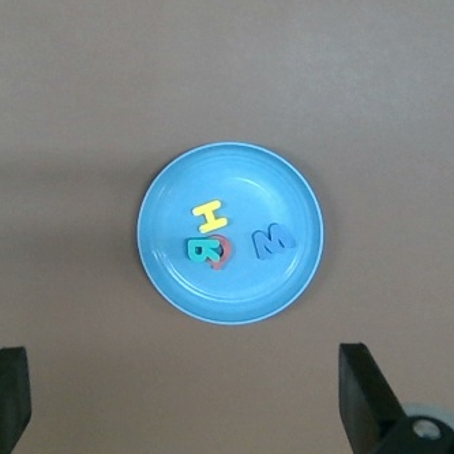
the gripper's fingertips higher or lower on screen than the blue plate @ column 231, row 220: lower
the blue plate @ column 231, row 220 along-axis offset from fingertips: 16.1 inches
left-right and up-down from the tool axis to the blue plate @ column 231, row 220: 1.1 inches to the right, 2.1 inches down
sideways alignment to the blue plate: 1.1 inches to the right
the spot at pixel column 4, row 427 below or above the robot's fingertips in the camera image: below
